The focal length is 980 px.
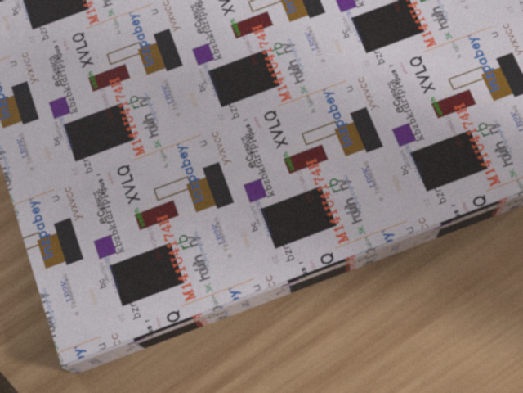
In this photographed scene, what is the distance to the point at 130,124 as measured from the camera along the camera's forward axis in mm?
384

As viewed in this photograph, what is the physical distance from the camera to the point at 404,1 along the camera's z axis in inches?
15.32

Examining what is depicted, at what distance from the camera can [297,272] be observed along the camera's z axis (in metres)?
0.362

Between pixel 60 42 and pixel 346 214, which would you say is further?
pixel 60 42

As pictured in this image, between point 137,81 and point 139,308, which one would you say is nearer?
point 139,308

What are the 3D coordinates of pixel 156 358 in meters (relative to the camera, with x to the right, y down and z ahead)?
(-0.041, 0.062, 0.378)

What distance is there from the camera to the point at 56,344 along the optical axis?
0.361 meters

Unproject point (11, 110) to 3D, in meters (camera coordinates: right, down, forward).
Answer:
(-0.100, -0.034, 0.389)

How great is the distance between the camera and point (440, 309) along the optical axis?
37.5cm

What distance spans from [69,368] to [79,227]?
0.053 meters

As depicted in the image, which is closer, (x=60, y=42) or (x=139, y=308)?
(x=139, y=308)

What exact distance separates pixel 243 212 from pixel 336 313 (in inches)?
2.10

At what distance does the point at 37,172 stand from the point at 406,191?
0.467 feet

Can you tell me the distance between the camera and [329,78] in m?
0.383

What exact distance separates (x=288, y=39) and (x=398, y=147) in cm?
6.2

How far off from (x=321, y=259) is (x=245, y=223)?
32 mm

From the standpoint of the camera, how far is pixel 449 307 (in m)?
0.375

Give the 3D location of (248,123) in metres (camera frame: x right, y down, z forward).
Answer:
(-0.005, -0.028, 0.380)

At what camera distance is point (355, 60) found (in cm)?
38.4

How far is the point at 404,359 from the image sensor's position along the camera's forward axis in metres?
0.371
